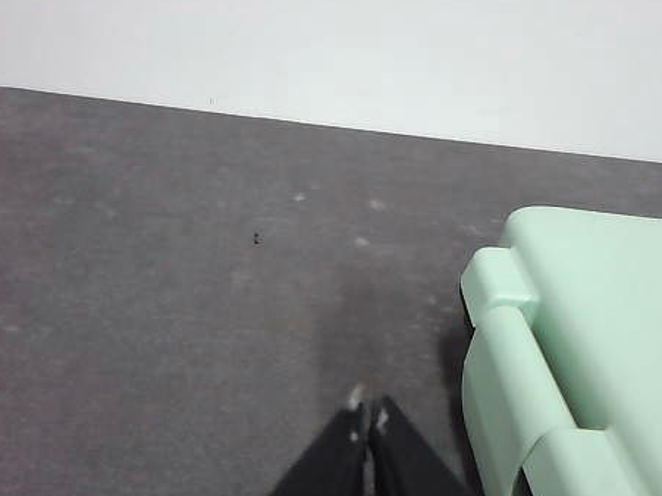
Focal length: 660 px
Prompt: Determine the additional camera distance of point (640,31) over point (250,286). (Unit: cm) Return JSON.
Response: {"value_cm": 25.7}

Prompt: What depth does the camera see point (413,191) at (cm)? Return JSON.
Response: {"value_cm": 58.2}

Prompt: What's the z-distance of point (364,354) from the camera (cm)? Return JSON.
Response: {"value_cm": 36.6}

